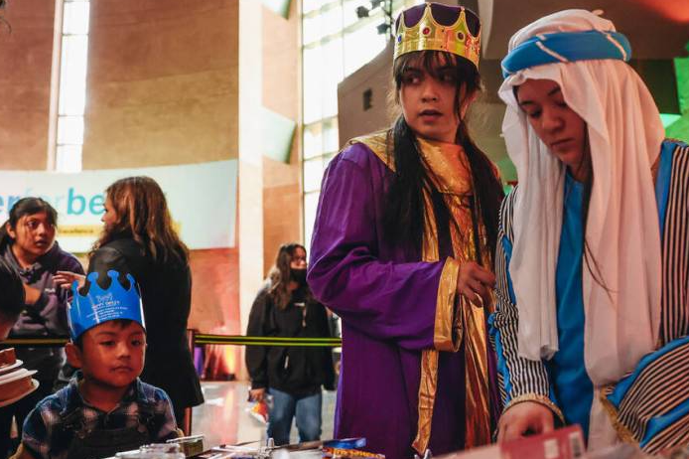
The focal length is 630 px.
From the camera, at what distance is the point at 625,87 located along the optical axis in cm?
130

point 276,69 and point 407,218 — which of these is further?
point 276,69

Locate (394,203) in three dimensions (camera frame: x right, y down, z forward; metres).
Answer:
(0.14, -0.07, 1.73)

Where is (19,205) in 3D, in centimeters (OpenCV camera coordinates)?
(-192, -14, 379)

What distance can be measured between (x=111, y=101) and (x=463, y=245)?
14648 mm

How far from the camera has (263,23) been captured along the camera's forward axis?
18.4 meters

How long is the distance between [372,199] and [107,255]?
1.42 m

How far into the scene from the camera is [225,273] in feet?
42.7

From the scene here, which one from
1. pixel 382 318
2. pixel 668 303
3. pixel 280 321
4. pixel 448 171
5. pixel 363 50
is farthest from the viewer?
pixel 363 50

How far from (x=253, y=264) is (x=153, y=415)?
11.9 metres

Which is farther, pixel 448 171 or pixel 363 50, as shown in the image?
pixel 363 50

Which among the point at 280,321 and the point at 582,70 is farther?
the point at 280,321

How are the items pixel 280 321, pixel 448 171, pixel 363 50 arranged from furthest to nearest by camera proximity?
pixel 363 50 > pixel 280 321 > pixel 448 171

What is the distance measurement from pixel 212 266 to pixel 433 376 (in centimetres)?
1175

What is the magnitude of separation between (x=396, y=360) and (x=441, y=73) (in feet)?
2.78

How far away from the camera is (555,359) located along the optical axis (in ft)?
4.33

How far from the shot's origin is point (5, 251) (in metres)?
3.84

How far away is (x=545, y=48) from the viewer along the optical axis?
129cm

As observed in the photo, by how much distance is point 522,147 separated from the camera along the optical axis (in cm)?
144

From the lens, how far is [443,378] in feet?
5.32

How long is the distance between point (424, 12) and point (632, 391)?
4.10ft

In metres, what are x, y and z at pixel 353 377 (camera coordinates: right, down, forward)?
(0.03, 0.39, 1.63)

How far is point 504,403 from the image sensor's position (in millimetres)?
1411
